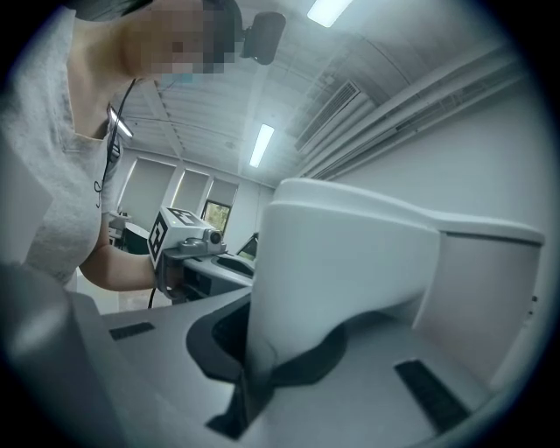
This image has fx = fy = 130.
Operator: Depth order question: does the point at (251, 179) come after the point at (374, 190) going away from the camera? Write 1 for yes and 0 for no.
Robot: 1
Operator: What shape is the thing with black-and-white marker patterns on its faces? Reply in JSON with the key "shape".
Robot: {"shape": "cube"}
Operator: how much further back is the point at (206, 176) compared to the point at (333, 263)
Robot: The gap is 3.25 m.
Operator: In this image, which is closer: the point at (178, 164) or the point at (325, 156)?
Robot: I'd say the point at (325, 156).
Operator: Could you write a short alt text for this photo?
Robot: A fisheye view of a person in a light grey top beside a large, smooth white appliance-like object in a room.
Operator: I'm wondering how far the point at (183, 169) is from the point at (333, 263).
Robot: Straight line: 4.26 m.
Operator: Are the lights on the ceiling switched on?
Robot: Yes, the ceiling lights are glowing.
